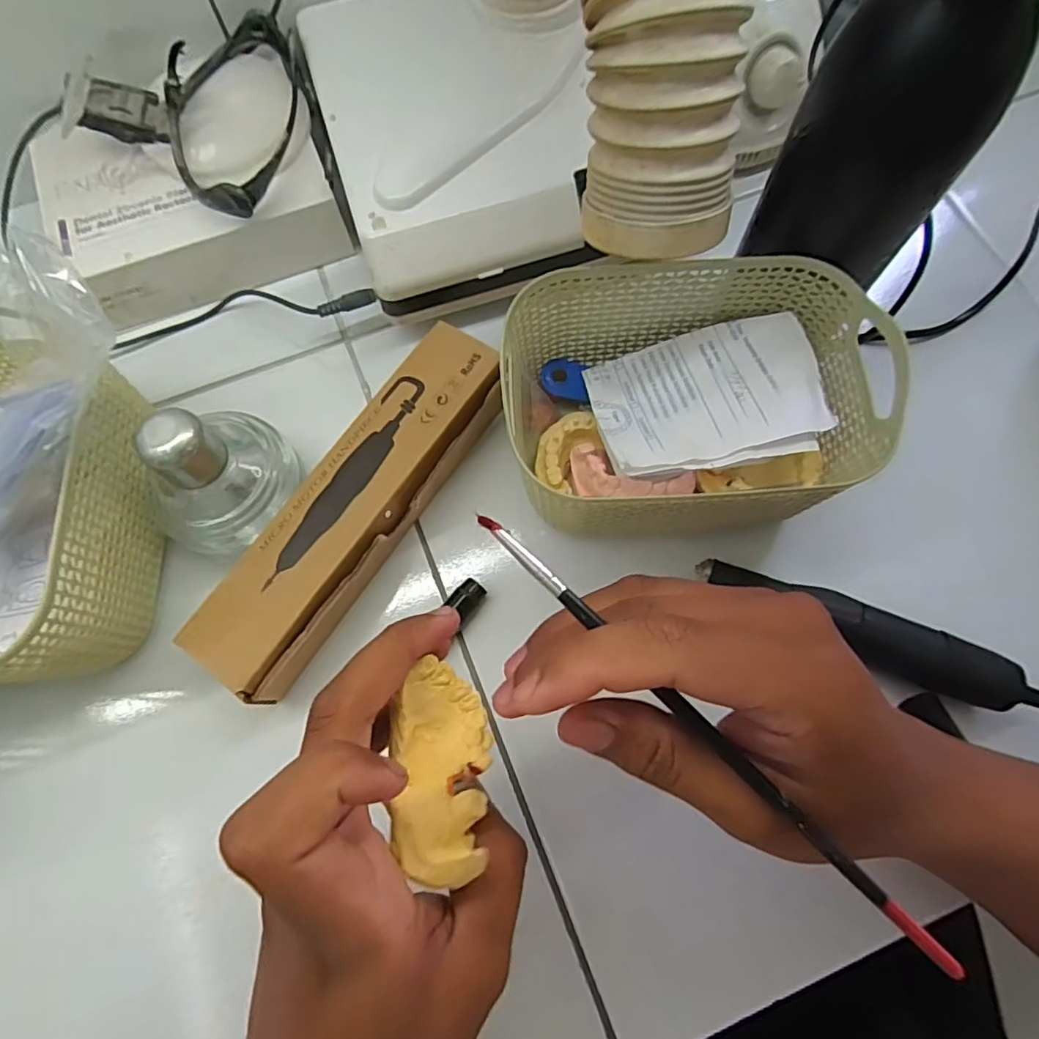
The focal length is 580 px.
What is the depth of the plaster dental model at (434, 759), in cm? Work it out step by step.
Edges: (435, 656), (431, 891)
Actual size across the line of sight ≈ 7.5 cm
Size in pixels = √((435 - 431)² + (891 - 656)²) = 235 px
Depth = focal length · actual size / size in pixels = 580 · 7.5 / 235 = 18.5 cm
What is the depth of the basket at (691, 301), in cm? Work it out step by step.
Edges: (501, 396), (909, 396)
Actual size across the line of sight ≈ 20.6 cm
Size in pixels = 909 - 501 = 408 px
Depth = focal length · actual size / size in pixels = 580 · 20.6 / 408 = 29.3 cm
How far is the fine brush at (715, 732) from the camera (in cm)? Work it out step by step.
Edges: (477, 516), (964, 979)
Actual size across the line of sight ≈ 18.9 cm
Size in pixels = √((964 - 477)² + (979 - 516)²) = 672 px
Depth = focal length · actual size / size in pixels = 580 · 18.9 / 672 = 16.3 cm
